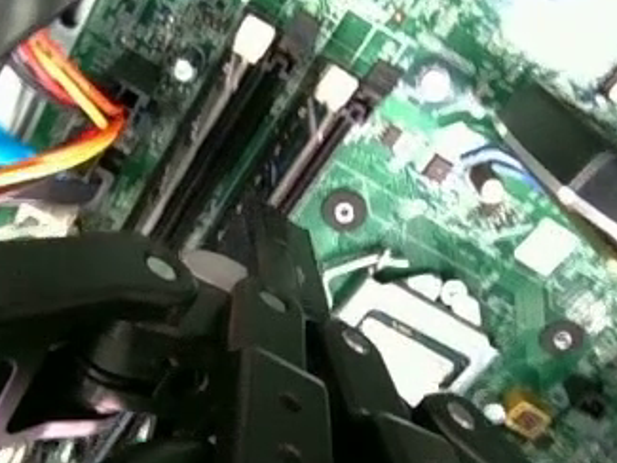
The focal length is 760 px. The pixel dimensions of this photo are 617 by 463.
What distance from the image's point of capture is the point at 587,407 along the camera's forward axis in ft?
0.73

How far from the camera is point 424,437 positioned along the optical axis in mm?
105

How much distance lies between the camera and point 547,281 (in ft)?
0.71

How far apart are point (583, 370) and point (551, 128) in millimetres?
110

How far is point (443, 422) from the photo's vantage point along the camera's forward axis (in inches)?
4.83

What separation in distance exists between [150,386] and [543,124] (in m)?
0.09

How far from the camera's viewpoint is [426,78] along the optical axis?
18.9 centimetres

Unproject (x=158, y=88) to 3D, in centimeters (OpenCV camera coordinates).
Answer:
(-3.6, -3.5, 18.2)

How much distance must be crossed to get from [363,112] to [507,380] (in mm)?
100

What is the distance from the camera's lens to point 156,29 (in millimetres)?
180

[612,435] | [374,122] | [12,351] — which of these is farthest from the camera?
[612,435]

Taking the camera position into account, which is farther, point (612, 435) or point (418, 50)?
point (612, 435)

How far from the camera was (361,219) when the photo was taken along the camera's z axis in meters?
0.20

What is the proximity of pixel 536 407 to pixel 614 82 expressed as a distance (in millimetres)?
93

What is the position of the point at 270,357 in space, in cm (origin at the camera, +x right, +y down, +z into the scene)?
(-0.5, 1.7, 10.3)

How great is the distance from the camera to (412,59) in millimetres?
187

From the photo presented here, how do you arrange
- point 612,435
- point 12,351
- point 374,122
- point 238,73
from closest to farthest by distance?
point 12,351 → point 238,73 → point 374,122 → point 612,435

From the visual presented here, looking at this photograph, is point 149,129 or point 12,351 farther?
point 149,129

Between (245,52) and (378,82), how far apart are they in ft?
0.10

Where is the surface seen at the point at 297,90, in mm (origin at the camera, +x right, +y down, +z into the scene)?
(-3, -33, 184)

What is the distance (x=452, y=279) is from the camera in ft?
0.69

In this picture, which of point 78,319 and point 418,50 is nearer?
point 78,319
